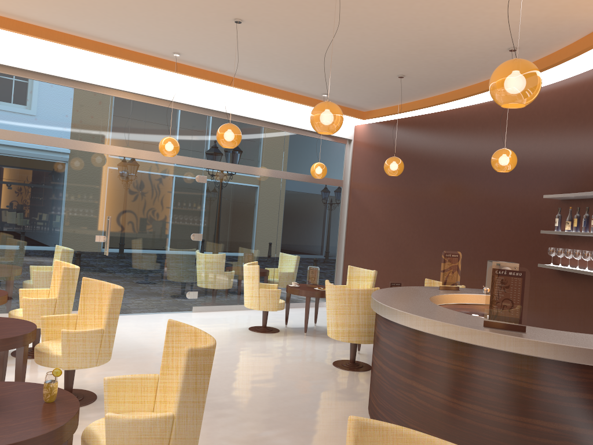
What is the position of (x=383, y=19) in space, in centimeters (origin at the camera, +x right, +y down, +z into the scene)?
(97, -224, 569)

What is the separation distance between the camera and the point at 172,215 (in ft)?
28.1

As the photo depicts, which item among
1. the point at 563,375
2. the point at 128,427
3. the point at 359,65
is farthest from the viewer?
the point at 359,65

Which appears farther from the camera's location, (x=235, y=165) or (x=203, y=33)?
(x=235, y=165)

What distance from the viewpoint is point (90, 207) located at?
777cm

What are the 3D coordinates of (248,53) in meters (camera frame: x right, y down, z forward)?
(-0.67, -2.37, 7.19)

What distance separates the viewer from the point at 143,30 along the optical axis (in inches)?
261

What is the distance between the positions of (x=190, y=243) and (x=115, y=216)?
4.40 ft

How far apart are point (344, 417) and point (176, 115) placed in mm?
5807

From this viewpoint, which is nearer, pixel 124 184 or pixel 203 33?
pixel 203 33

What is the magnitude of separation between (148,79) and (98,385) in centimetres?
502

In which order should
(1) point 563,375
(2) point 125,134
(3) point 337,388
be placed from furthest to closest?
1. (2) point 125,134
2. (3) point 337,388
3. (1) point 563,375

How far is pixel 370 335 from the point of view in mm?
5952

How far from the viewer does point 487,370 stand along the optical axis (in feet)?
10.7

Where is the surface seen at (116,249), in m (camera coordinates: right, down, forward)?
(-2.82, 0.42, 8.02)

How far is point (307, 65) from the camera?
756 cm

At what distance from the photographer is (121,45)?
7.31m

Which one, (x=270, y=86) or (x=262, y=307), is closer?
(x=262, y=307)

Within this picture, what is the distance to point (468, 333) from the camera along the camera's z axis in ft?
10.9

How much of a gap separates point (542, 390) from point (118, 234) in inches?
259

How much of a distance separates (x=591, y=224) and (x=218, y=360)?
4.50 m

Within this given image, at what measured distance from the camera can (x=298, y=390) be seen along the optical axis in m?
5.19

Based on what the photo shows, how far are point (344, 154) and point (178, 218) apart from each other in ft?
12.8
